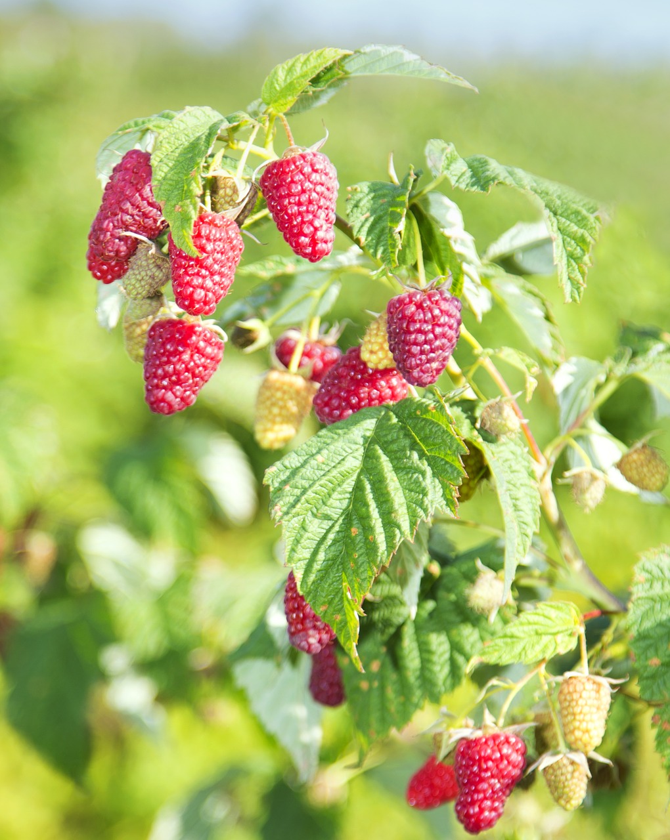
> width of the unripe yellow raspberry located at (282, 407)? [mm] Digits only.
12
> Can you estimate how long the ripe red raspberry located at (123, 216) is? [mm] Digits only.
27
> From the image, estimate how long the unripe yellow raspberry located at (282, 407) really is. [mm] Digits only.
19
